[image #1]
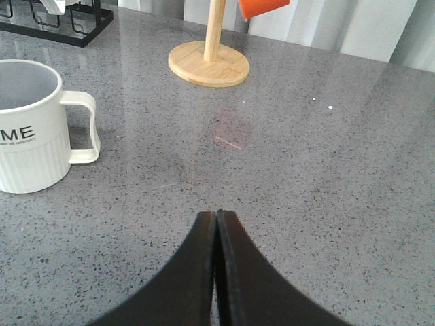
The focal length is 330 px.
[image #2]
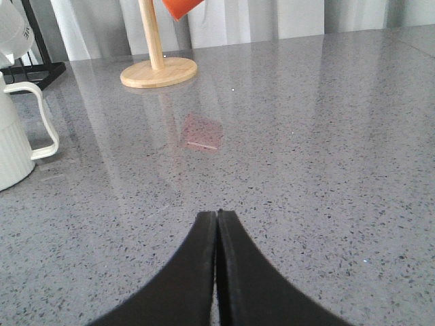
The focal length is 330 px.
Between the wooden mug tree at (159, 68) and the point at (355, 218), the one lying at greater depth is the wooden mug tree at (159, 68).
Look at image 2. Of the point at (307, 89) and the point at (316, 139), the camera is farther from the point at (307, 89).
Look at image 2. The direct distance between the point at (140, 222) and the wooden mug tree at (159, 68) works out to 38.1 cm.
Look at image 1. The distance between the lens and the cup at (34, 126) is 27.5 cm.
